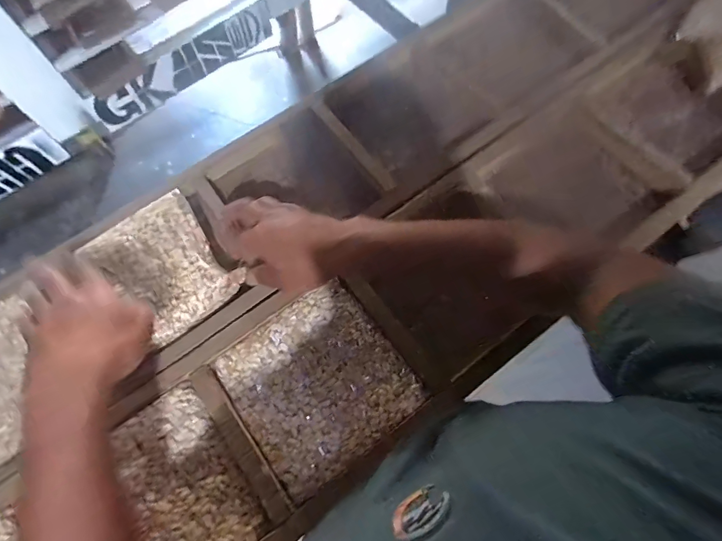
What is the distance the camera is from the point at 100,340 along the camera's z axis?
0.991 feet

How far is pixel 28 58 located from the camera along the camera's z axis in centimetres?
132.9

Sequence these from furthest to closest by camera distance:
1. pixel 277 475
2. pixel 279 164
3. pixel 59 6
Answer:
pixel 59 6, pixel 279 164, pixel 277 475

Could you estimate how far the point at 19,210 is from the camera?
1.714m

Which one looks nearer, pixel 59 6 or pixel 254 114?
pixel 59 6

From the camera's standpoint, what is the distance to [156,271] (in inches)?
17.61

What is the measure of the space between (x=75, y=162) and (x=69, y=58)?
52.9cm

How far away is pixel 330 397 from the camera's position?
0.415 meters

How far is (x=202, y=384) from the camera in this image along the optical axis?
0.419 metres

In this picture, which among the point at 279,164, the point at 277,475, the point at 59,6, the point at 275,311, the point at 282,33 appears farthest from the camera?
the point at 282,33

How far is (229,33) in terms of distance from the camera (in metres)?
1.723

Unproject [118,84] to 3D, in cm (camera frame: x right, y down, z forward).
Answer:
(-98.1, -75.0, 157.3)

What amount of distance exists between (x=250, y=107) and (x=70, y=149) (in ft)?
2.793

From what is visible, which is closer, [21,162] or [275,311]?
[275,311]

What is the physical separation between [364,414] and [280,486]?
10.7 centimetres

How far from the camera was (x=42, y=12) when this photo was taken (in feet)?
4.122

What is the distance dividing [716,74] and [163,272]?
2.649 ft

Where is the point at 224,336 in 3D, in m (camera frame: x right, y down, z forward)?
(-0.155, 0.075, 0.442)

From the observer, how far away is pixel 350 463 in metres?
0.389

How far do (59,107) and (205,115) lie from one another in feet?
2.036

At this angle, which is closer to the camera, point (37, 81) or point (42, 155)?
point (37, 81)

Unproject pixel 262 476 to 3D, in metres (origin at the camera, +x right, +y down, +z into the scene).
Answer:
(-0.098, 0.205, 0.387)

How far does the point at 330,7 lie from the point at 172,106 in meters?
1.052
